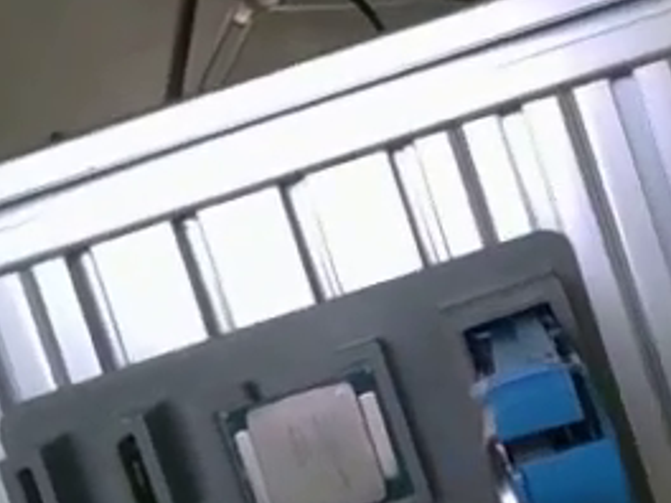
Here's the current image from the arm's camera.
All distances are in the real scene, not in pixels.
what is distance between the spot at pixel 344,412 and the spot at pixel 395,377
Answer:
About 0.022 m, straight-line.
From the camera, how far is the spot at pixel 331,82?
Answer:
About 0.350 m from the camera.
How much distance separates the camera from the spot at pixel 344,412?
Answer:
Looks like 0.330 m.
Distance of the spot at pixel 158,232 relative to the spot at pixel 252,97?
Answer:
Estimated: 0.057 m.
